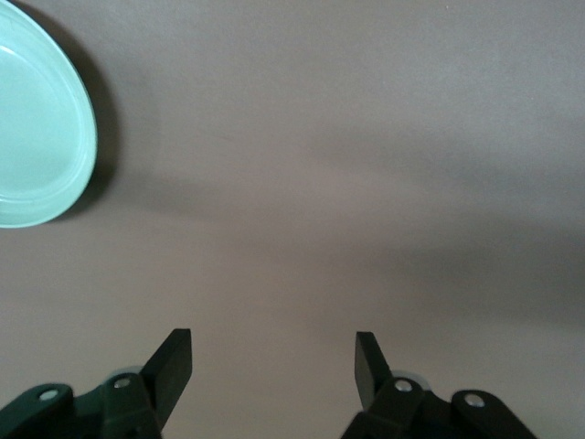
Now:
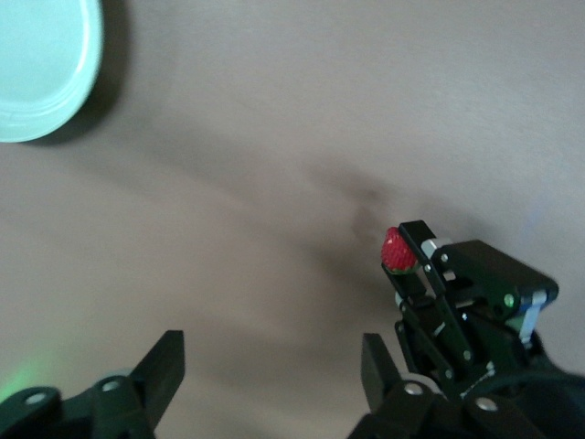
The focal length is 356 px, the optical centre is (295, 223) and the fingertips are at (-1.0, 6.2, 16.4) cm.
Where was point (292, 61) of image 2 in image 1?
[256, 91]
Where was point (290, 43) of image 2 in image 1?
[249, 77]
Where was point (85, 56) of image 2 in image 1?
[82, 135]
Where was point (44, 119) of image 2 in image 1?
[61, 197]
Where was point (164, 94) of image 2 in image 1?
[155, 148]
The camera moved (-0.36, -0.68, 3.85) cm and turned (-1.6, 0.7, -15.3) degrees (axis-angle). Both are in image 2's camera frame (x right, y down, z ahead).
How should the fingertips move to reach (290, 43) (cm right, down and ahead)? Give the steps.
Match in image 1: (249, 77)
Lens distortion: small
Corrected for the turn = (249, 77) rotated by (1.6, -0.7, 15.3) degrees = (286, 58)
Parallax in y = 58 - 43 = 15 px
Pixels from centre = 58 - 223 = -165 px
Depth = (focal length * move down - pixels from centre * move ahead) / parallax = (356 * (-0.68) - (-165) * 3.85) / 15 = (-242.08 - (-635.25)) / 15 = 393.17 / 15 = 26.2 cm
Right of the camera: about -0.4 cm
Down from the camera: about -13.4 cm
Offset = (right, down, depth) - fingertips = (-0.4, -13.4, 26.2) - (-1.0, 6.2, 16.4) = (0.6, -19.6, 9.8) cm
If I closed now, would that point be between the fingertips? no
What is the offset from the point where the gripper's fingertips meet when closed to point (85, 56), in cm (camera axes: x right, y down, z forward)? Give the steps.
Match in image 1: (82, 135)
Lens distortion: small
Corrected for the turn = (82, 135) rotated by (1.6, -0.7, 15.3) degrees = (107, 69)
Parallax in x = 107 - 85 = 22 px
Pixels from centre = 107 - 295 = -188 px
Depth = (focal length * move right - pixels from centre * move ahead) / parallax = (356 * (-0.36) - (-188) * 3.85) / 22 = (-128.16 - (-723.8)) / 22 = 595.64 / 22 = 27.1 cm
Right of the camera: about -16.2 cm
Down from the camera: about -12.9 cm
Offset = (right, down, depth) - fingertips = (-16.2, -12.9, 27.1) - (-1.0, 6.2, 16.4) = (-15.2, -19.1, 10.7) cm
If I closed now, would that point be between the fingertips? no
